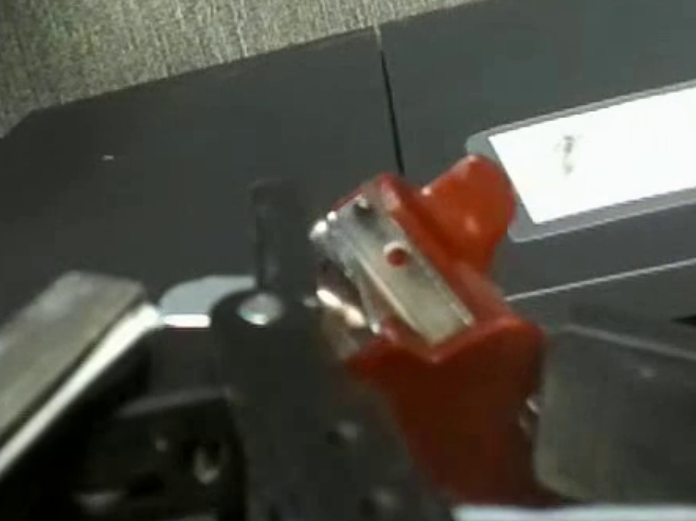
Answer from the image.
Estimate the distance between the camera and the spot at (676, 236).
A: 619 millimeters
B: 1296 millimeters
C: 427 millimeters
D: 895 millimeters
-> C
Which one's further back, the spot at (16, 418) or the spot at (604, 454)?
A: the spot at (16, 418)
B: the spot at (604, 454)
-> B
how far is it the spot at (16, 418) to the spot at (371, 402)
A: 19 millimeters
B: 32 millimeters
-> B
